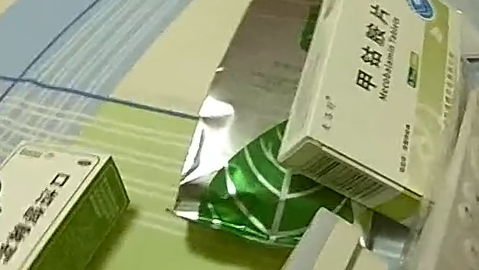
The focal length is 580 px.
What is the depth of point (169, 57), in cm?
34.5
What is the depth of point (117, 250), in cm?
24.9
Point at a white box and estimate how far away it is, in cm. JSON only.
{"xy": [370, 125], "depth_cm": 23.1}
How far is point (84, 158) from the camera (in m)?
0.240
